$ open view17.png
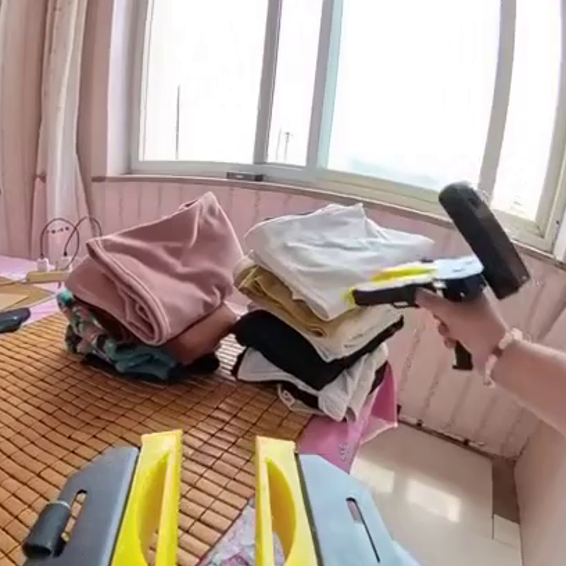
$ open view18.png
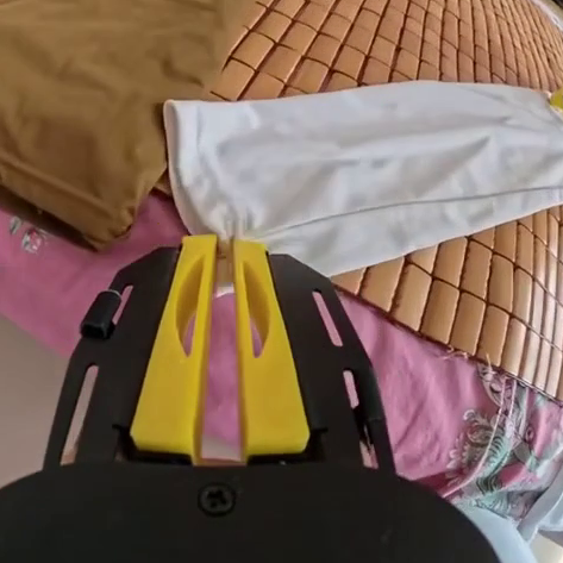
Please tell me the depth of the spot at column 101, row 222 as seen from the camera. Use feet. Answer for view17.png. 7.4 ft.
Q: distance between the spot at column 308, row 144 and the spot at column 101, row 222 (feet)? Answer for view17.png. 4.1 ft.
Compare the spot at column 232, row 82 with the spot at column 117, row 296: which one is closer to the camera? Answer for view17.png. The spot at column 117, row 296.
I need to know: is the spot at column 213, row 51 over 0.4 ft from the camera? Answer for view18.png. Yep.
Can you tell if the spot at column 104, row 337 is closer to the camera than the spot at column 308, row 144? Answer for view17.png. Yep.
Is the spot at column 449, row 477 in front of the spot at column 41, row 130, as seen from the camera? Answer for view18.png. Nope.
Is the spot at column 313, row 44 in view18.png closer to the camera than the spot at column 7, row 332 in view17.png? Yep.
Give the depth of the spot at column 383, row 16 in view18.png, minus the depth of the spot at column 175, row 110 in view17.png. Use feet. -6.1 ft.
